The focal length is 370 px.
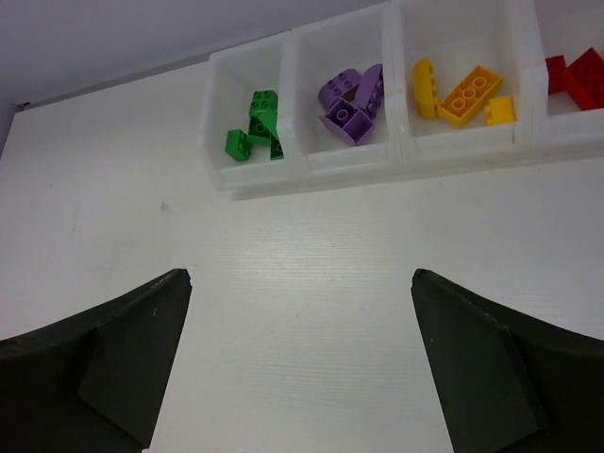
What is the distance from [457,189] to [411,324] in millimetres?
150

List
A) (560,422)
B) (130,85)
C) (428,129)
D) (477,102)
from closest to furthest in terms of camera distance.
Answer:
(560,422) < (477,102) < (428,129) < (130,85)

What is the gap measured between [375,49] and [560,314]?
351 mm

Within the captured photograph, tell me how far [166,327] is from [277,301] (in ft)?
1.032

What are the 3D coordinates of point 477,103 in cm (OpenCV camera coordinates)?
(18.8, -12.8, 38.8)

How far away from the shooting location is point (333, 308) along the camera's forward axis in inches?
16.02

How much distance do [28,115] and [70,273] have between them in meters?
0.431

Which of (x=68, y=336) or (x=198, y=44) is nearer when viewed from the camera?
(x=68, y=336)

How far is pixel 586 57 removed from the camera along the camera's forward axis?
35.0 centimetres

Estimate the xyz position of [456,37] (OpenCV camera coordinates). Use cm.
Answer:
(18.7, -22.3, 43.7)

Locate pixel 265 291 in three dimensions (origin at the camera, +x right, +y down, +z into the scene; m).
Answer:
(-0.039, 0.079, 0.445)

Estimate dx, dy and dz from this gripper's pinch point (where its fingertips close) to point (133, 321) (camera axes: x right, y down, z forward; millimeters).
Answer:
(-46, 6, -47)

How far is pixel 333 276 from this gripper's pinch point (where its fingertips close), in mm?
274

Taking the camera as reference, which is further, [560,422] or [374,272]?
[374,272]

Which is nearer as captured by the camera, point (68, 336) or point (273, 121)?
point (68, 336)

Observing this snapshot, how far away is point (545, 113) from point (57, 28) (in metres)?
0.729

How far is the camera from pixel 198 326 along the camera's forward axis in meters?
0.466

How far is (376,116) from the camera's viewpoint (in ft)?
1.470

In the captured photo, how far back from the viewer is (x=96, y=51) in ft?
2.175

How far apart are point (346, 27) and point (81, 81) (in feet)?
1.946

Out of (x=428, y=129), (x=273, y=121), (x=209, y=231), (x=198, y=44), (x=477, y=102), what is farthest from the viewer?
(x=198, y=44)

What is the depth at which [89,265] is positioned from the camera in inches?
22.65

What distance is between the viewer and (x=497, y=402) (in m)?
0.083

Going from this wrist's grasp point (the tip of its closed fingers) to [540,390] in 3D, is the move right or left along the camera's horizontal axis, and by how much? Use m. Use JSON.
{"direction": "right", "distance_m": 0.045}

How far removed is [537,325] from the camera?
0.087 metres

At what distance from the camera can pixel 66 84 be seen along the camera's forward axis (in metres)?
0.759

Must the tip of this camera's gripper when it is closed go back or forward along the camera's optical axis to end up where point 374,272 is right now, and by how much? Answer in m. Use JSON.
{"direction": "forward", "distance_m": 0.253}
